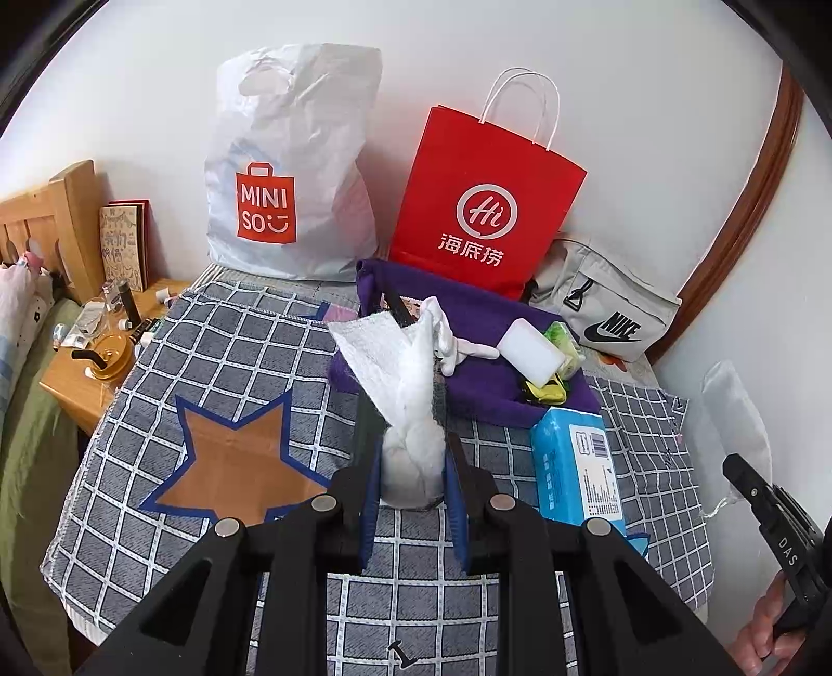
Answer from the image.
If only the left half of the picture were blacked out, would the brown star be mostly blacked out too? Yes.
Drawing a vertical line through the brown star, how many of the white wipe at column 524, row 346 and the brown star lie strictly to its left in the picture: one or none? None.
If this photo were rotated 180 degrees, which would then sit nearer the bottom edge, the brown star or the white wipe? The white wipe.
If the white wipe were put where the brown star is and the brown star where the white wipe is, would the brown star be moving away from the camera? Yes.
